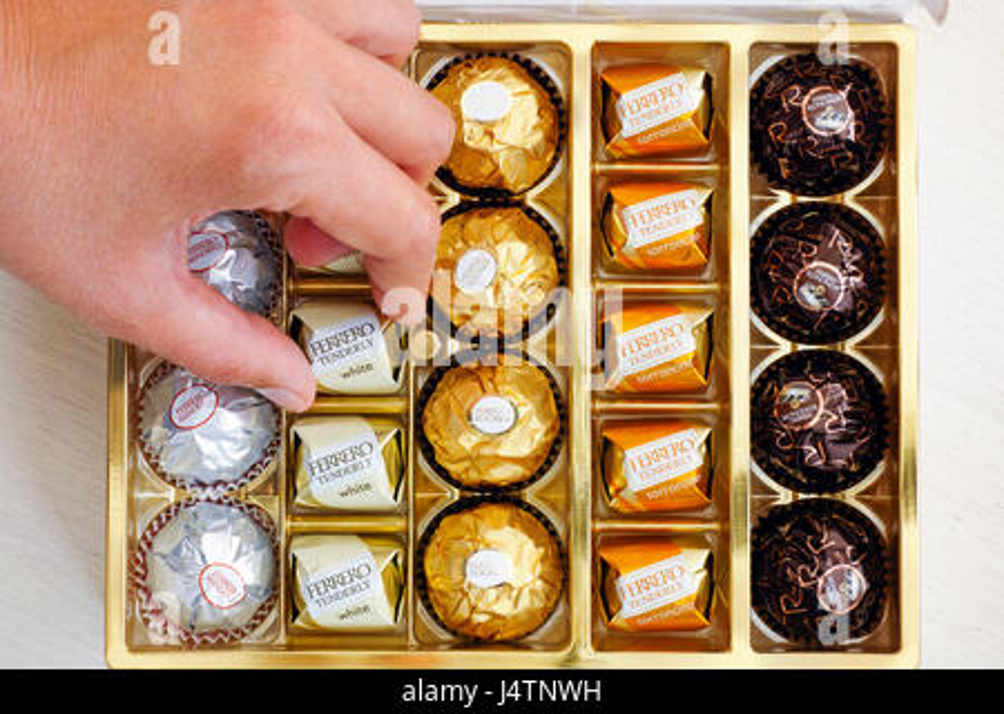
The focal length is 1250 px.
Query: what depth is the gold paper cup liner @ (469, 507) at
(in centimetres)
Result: ~29.2 cm.
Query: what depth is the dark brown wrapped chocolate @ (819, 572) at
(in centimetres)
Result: ~28.3 cm.
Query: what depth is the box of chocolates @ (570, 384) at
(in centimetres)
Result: ~28.8 cm.
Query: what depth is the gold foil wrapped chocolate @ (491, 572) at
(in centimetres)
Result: ~28.0 cm.
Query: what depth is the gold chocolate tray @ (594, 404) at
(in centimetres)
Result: ~29.4 cm.
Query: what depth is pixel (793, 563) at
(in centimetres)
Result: ~28.4 cm.
